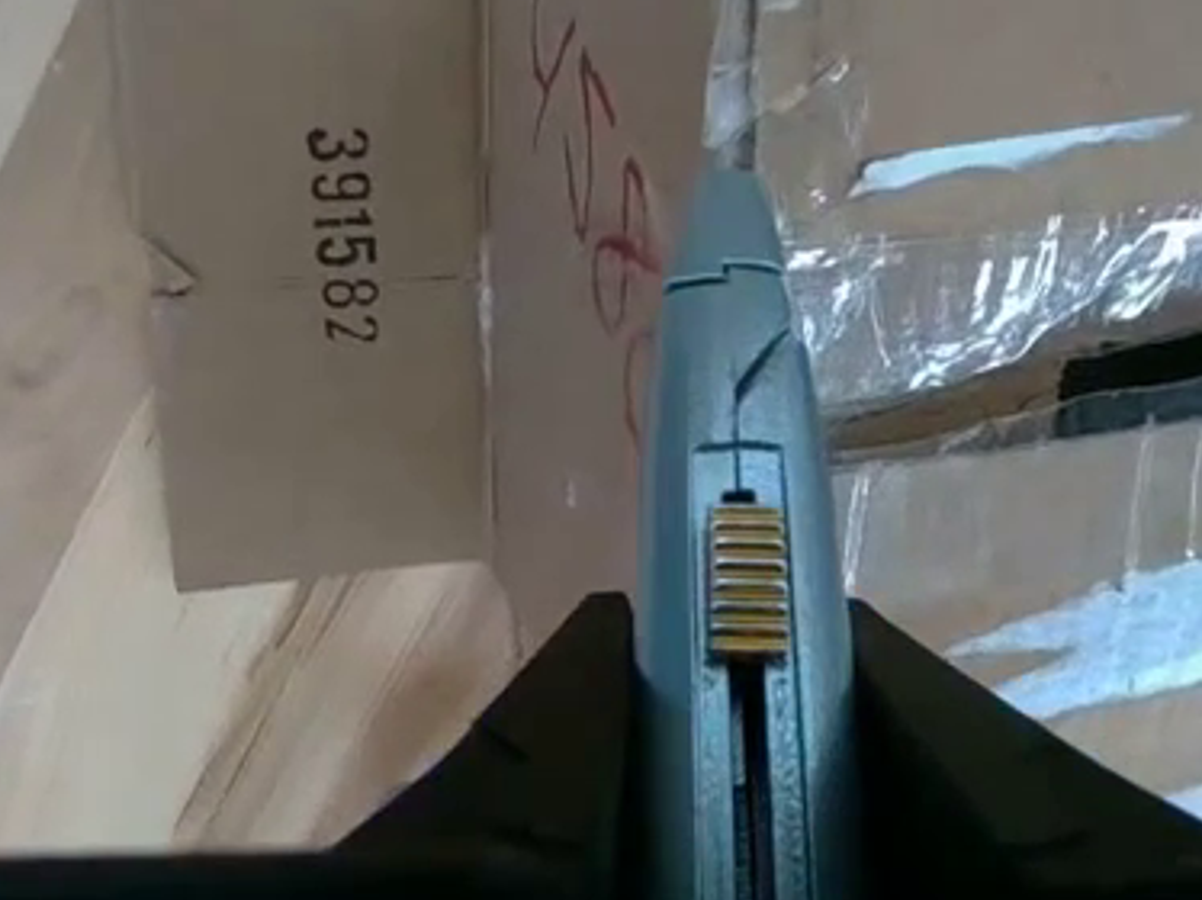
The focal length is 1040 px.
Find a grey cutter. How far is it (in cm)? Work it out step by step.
Location: (727, 403)
Opposite edges: (631, 606), (846, 603)
Span in pixels = sqrt((846 - 631)**2 + (606 - 603)**2) = 215 px
Physical span ~ 1.7 cm
Distance = focal length * physical span / span in pixels = 1040 * 1.7 / 215 = 8.2 cm
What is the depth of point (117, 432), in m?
0.235
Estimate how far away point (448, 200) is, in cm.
24.2
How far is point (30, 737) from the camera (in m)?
0.253
